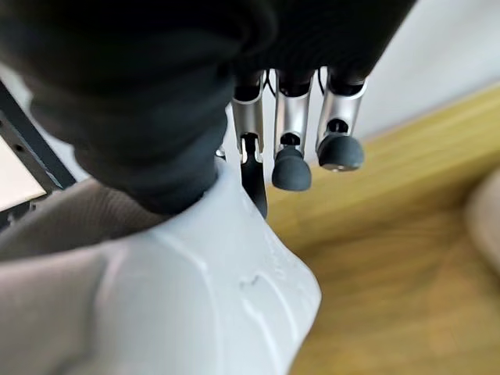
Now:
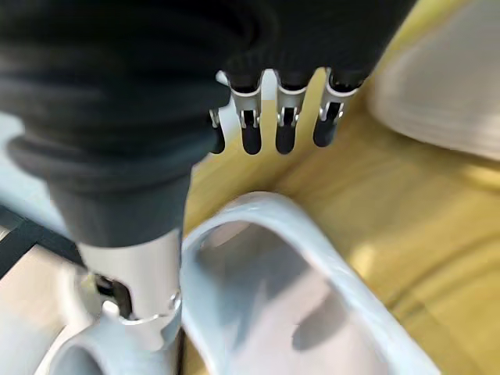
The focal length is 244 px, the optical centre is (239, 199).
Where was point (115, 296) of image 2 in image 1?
on the gripper
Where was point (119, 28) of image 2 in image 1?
on the gripper
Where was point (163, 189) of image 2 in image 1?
on the gripper
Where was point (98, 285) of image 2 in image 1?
on the gripper
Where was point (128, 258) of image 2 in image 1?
moved
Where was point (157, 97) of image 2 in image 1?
on the gripper
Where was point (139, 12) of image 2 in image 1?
on the gripper
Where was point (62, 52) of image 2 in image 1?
on the gripper
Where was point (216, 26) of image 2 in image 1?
on the gripper
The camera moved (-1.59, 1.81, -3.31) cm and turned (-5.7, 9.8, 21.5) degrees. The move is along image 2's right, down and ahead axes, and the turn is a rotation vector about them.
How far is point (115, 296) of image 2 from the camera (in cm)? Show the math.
In image 1: it moves with the camera, so can't triangulate
Estimated depth ≈ 6.6 cm
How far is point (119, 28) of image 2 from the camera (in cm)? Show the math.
In image 1: it moves with the camera, so can't triangulate
Estimated depth ≈ 3.8 cm
